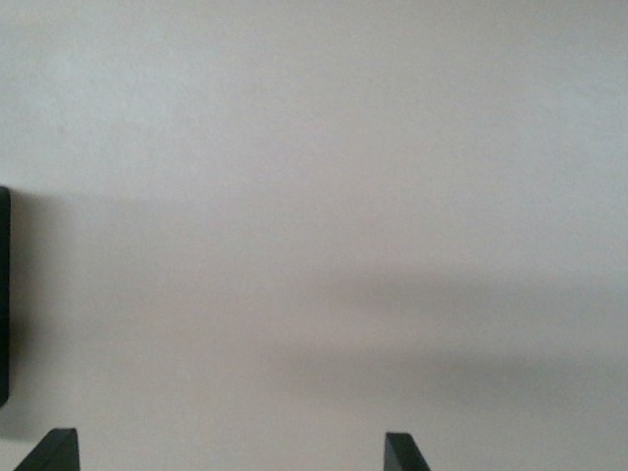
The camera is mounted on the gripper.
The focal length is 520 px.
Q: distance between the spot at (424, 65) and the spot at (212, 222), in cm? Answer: ~23.1 centimetres
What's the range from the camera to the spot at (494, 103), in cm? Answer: ~46.2 centimetres
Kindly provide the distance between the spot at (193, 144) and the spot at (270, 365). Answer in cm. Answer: ~21.8 centimetres
